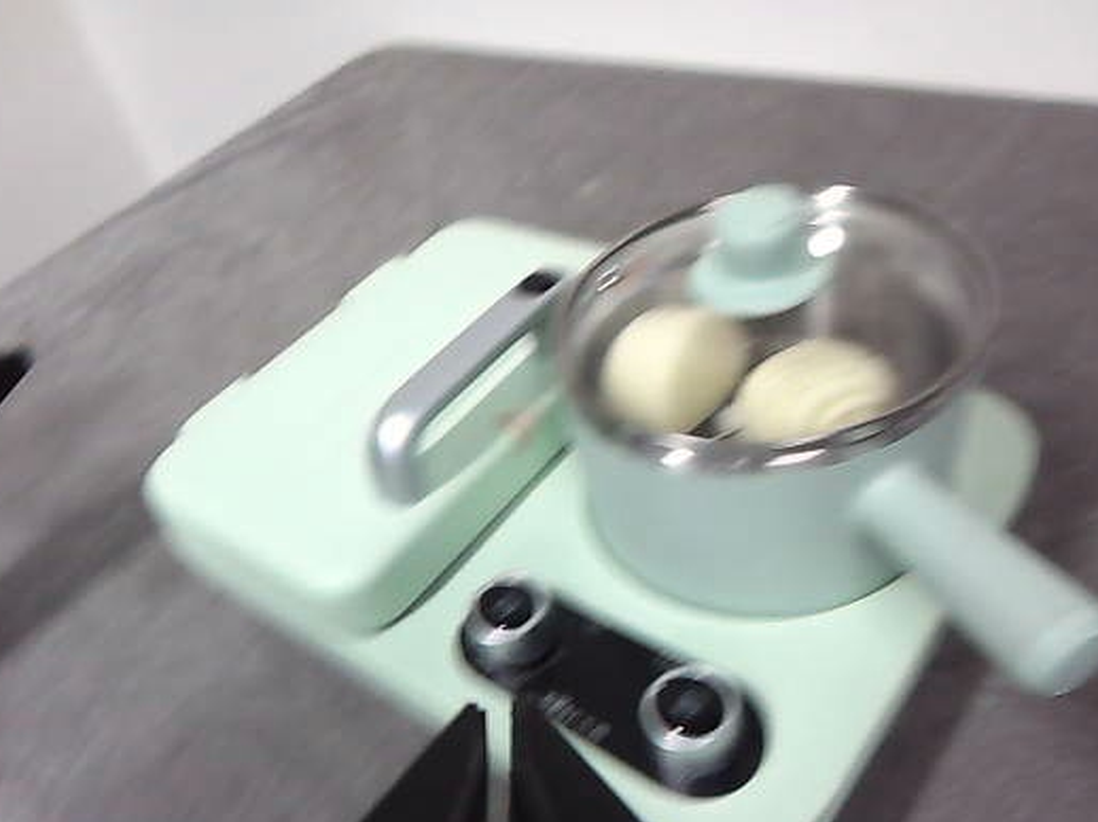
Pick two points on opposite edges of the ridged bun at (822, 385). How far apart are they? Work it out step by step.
Real size: about 6.7 cm
Endpoints: (720, 424), (885, 362)
Size in pixels = sqrt((885 - 720)^2 + (424 - 362)^2) = 176 px
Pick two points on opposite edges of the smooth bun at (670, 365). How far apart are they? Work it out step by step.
Real size: about 5.0 cm
Endpoints: (629, 324), (712, 408)
Size in pixels = sqrt((712 - 629)^2 + (408 - 324)^2) = 118 px
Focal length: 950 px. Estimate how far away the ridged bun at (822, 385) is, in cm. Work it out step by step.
Distance = focal length * real size / size in pixels = 950 * 6.7 / 176 = 36.2 cm
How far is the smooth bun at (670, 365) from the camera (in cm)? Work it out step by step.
Distance = focal length * real size / size in pixels = 950 * 5.0 / 118 = 40.3 cm
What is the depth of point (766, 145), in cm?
74.0
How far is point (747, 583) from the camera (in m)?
0.361
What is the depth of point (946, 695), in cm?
39.6
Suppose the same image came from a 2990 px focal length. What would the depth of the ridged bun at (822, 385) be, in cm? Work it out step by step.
Distance = focal length * real size / size in pixels = 2990 * 6.7 / 176 = 113.8 cm
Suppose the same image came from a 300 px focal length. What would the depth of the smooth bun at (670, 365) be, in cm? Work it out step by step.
Distance = focal length * real size / size in pixels = 300 * 5.0 / 118 = 12.7 cm
